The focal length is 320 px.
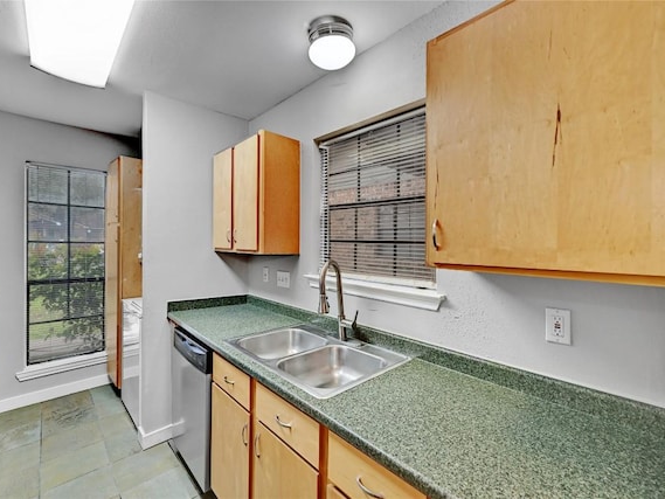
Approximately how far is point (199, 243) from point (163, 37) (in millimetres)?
1346

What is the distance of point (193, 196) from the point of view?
8.10ft

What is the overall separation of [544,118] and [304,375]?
1.41m

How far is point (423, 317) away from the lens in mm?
1478

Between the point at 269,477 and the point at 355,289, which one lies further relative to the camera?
the point at 355,289

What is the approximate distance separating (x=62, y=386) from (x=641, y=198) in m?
3.97

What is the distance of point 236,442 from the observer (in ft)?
4.91

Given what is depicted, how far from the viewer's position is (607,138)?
721 millimetres

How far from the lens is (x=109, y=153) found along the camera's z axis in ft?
10.2

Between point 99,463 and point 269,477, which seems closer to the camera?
point 269,477

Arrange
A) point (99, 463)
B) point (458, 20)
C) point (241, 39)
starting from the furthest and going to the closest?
point (99, 463)
point (241, 39)
point (458, 20)

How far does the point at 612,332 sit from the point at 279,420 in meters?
1.17

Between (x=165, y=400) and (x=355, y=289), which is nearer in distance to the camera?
(x=355, y=289)

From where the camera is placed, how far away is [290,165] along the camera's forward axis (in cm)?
212

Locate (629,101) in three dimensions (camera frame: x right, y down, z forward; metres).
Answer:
(0.65, -0.32, 0.69)

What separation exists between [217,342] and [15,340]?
7.54ft

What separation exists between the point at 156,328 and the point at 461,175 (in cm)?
223

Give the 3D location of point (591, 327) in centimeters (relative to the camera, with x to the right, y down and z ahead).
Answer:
(83, 25, 101)

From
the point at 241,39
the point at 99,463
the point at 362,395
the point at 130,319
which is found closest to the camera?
the point at 362,395

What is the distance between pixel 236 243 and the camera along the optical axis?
7.32 feet

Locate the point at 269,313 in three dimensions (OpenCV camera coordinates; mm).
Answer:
(-466, 476, 2383)

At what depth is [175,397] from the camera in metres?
2.14

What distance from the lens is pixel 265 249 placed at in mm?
2025
